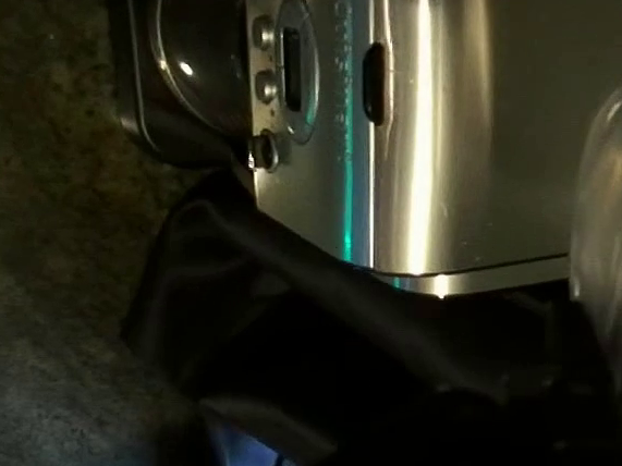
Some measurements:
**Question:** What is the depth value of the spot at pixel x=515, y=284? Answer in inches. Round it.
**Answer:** The camera is 13 in from the spot at pixel x=515, y=284.

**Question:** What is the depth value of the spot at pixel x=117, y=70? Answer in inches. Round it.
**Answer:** The camera is 23 in from the spot at pixel x=117, y=70.

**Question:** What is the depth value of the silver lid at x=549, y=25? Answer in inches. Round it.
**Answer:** The camera is 12 in from the silver lid at x=549, y=25.

